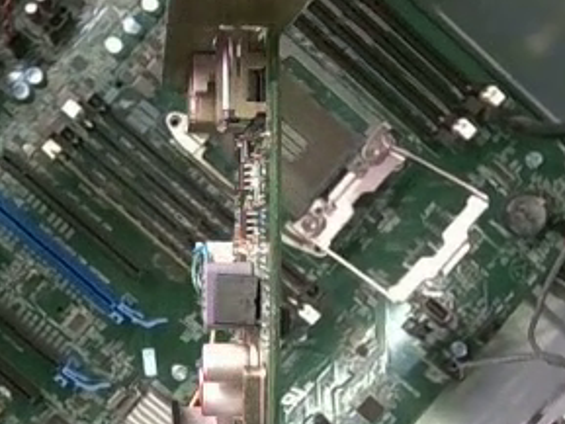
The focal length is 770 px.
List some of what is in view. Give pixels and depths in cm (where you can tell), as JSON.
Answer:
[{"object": "gpu", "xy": [262, 356]}, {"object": "motherboard", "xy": [36, 143], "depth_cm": 36.5}]

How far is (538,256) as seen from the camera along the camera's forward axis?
0.405 m

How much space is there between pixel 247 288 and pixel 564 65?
10.37 inches

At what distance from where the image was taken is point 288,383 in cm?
38.4

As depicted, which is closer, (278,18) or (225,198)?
(278,18)

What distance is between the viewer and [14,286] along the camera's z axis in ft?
1.190

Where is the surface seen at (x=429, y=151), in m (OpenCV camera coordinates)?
(0.070, -0.029, 0.395)

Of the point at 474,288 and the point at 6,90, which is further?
the point at 474,288

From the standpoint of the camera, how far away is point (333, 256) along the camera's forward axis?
0.360m

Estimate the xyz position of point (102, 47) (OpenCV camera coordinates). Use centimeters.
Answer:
(-8.7, -7.9, 37.0)

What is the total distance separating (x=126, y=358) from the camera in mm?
371

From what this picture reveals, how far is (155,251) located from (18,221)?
67 millimetres

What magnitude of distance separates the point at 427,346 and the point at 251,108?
0.960 ft

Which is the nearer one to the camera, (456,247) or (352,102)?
(456,247)

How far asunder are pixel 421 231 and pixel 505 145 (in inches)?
2.32

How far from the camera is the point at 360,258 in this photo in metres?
0.390

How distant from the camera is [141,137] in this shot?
0.369 meters

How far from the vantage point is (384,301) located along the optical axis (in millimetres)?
392
